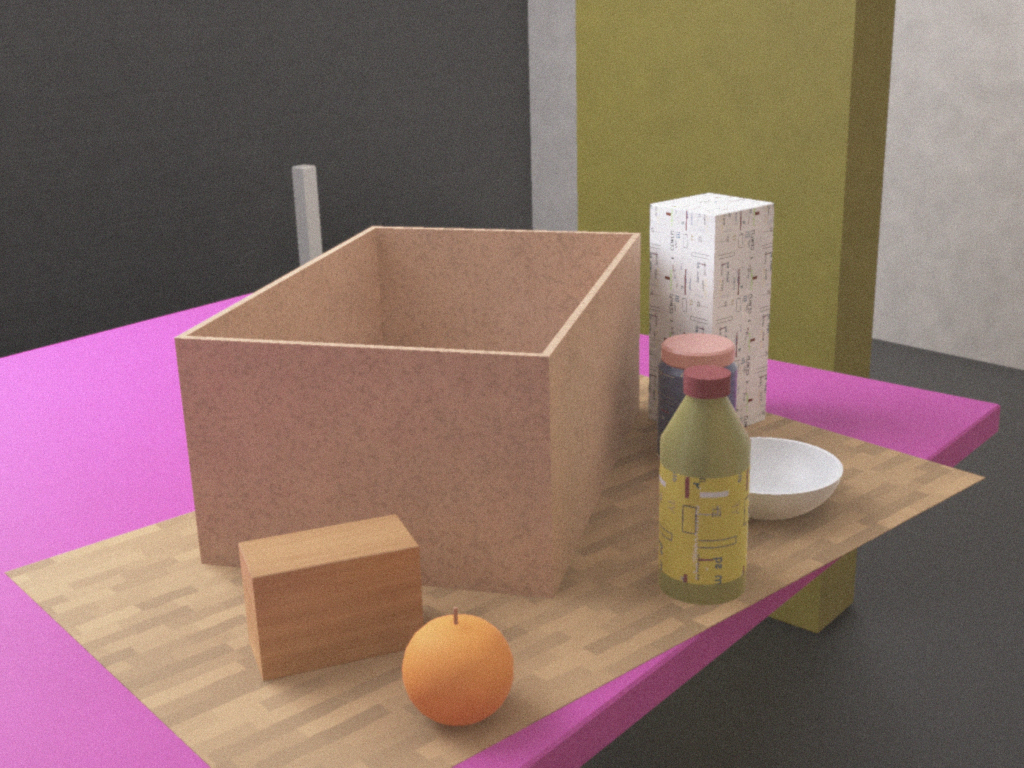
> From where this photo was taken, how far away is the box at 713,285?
1032 mm
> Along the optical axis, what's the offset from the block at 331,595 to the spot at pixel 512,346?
441 mm
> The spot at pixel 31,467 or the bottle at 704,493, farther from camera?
the spot at pixel 31,467
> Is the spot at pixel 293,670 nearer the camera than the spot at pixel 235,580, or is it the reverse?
the spot at pixel 293,670
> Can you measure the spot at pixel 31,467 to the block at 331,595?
462 mm
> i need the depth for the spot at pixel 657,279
1083 mm
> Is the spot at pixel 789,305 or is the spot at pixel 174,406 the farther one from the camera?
the spot at pixel 789,305
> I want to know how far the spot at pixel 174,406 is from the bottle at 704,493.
630 mm
